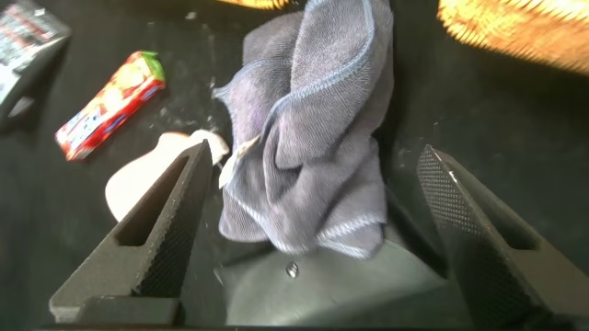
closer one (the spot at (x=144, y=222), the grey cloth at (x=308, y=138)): The spot at (x=144, y=222).
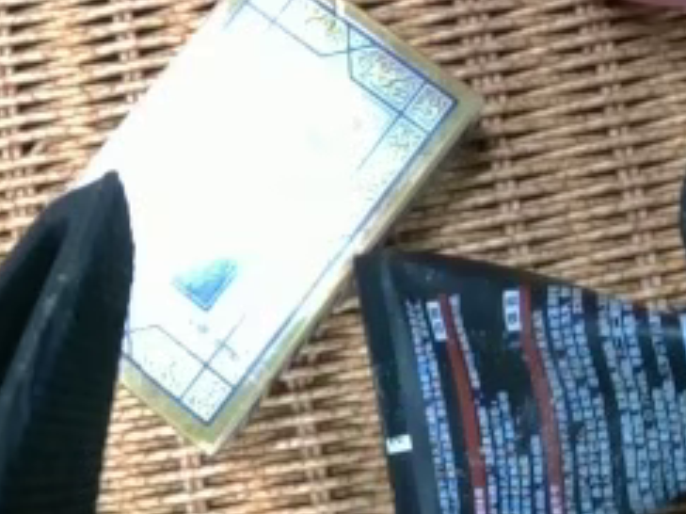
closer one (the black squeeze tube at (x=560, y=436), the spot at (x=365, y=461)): The black squeeze tube at (x=560, y=436).
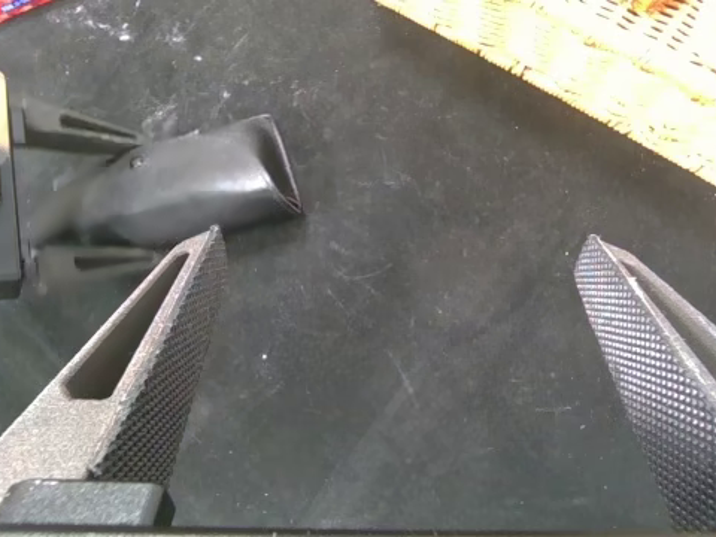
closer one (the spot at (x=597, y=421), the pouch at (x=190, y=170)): The spot at (x=597, y=421).
